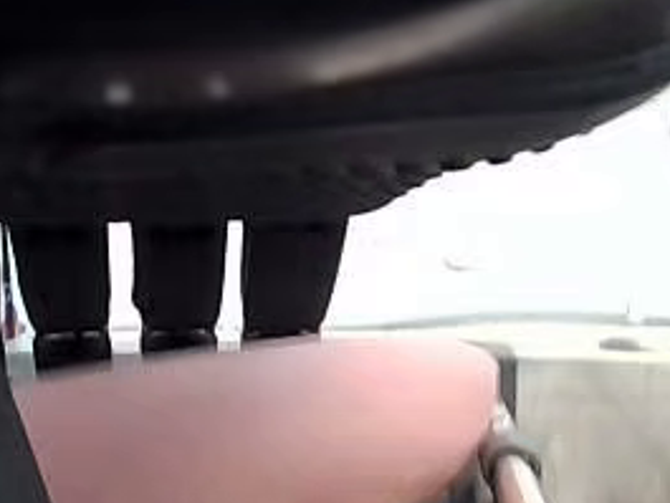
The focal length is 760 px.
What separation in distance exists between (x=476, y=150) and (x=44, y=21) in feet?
0.122

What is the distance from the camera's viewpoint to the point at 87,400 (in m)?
0.094

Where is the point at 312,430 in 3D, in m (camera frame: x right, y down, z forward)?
(-0.003, 0.024, 0.102)

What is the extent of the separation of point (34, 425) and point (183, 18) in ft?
0.194

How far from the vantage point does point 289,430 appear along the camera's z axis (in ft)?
0.331

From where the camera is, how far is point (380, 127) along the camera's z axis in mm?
67

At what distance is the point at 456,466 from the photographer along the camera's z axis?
106mm

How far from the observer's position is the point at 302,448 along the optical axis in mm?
101

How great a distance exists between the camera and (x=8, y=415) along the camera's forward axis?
0.067 m

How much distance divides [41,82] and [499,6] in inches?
1.37

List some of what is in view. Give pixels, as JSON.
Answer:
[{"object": "pink plate", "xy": [249, 438]}]

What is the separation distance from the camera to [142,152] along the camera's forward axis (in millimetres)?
61

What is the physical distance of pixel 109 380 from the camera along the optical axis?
0.309ft

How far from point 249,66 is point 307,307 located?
0.176ft

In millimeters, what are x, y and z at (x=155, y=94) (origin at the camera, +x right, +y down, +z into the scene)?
(-14, -12, 58)
